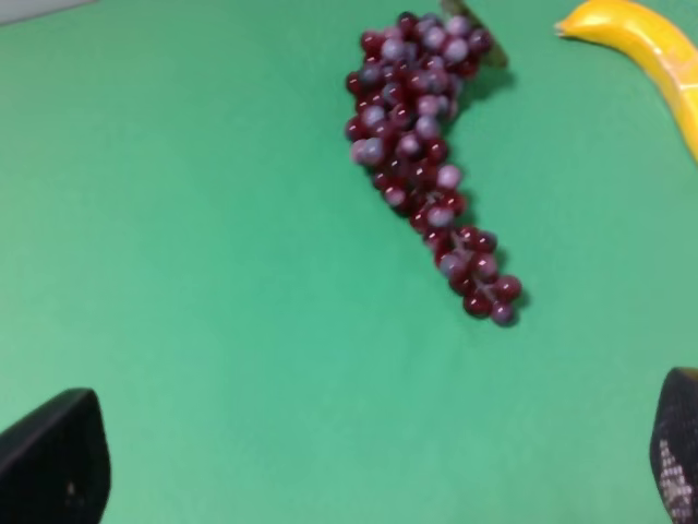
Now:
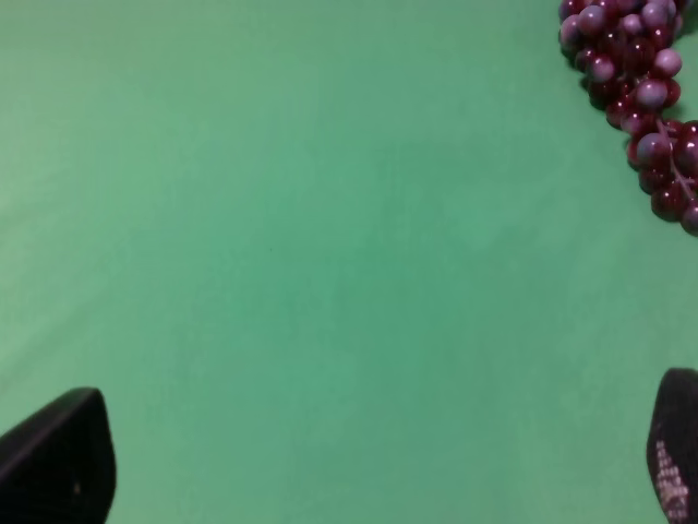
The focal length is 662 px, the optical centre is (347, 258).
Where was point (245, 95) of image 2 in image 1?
[75, 295]
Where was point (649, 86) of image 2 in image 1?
[437, 213]
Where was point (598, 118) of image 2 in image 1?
[404, 227]
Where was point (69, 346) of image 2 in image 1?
out of view
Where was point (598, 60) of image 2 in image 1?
[389, 189]
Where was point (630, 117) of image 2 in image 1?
[430, 236]
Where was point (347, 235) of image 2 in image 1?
[213, 420]
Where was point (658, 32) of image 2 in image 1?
[435, 146]
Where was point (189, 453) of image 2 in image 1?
out of view
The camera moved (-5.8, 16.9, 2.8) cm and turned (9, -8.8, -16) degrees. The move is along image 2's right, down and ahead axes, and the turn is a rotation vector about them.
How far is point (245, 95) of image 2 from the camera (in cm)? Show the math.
Match in image 1: (75, 295)
Lens distortion: small
With the camera's turn undone = (75, 295) rotated by (-9, 8.8, 16) degrees = (170, 335)
Disparity in y = 335 − 95 = 240 px
Pixels from centre = 335 − 258 = 77 px
Depth = (focal length × move down − pixels from centre × move ahead) ÷ disparity = (662 × 16.9 − 77 × 2.8) ÷ 240 = (11187.8 − 215.6) ÷ 240 = 10972.2 ÷ 240 = 45.7 cm
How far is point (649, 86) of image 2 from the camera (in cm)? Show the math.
Match in image 1: (437, 213)
Lens distortion: small
With the camera's turn undone = (437, 213) rotated by (-9, 8.8, 16) degrees = (538, 359)
Disparity in y = 359 − 86 = 273 px
Pixels from centre = 359 − 258 = 101 px
Depth = (focal length × move down − pixels from centre × move ahead) ÷ disparity = (662 × 16.9 − 101 × 2.8) ÷ 273 = (11187.8 − 282.8) ÷ 273 = 10905 ÷ 273 = 39.9 cm
